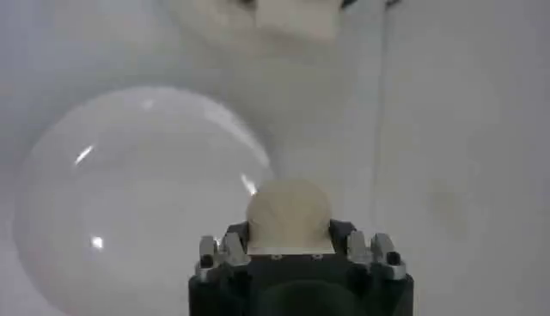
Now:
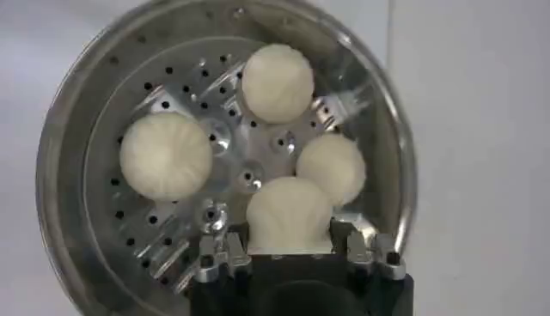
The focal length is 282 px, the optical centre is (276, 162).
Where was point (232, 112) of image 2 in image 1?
out of view
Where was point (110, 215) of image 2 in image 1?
out of view
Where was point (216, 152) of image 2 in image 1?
out of view
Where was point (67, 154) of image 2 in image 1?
out of view
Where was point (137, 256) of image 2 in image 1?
out of view
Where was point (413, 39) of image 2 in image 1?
out of view
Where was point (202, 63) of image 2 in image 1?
out of view
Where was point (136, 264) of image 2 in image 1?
out of view
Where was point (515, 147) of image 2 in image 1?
out of view
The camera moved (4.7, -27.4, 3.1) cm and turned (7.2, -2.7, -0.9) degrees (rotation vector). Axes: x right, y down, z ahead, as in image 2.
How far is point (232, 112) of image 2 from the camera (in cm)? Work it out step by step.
In image 1: out of view, so can't triangulate
Estimated depth: about 28.1 cm
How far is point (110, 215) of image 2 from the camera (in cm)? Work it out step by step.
In image 1: out of view, so can't triangulate
Estimated depth: about 23.1 cm
